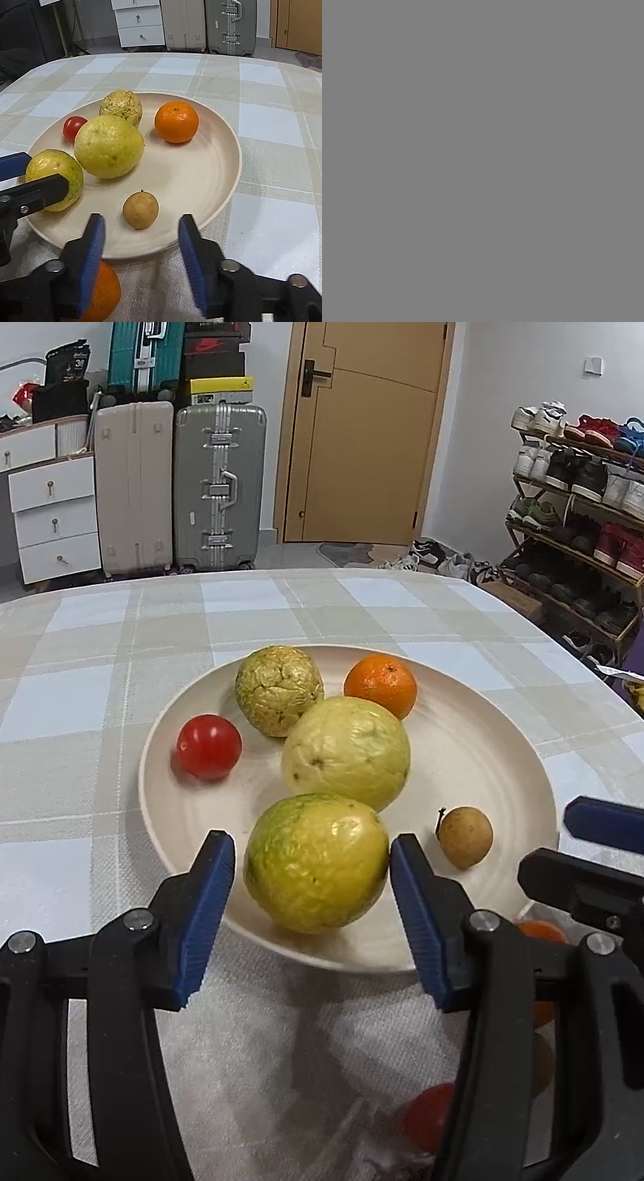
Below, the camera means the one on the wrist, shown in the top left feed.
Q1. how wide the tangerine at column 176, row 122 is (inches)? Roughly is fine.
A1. 2 inches

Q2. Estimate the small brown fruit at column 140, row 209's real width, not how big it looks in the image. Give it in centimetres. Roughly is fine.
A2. 3 centimetres

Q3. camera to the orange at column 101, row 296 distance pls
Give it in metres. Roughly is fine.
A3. 0.12 metres

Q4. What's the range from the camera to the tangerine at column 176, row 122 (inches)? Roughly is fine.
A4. 9 inches

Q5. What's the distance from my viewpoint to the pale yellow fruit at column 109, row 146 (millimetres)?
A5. 185 millimetres

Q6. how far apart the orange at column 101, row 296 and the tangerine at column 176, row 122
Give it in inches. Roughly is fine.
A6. 7 inches

